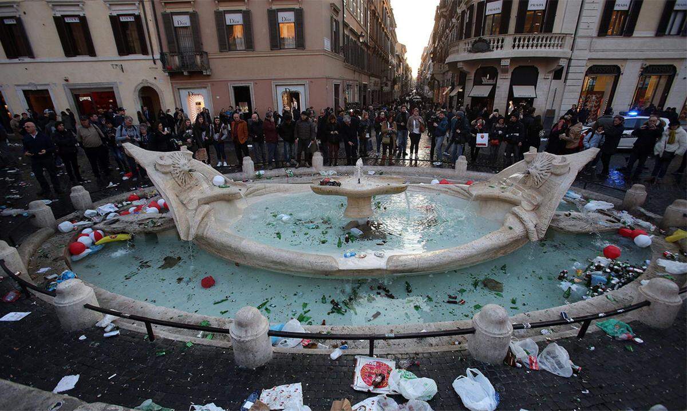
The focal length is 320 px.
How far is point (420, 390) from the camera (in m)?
2.895
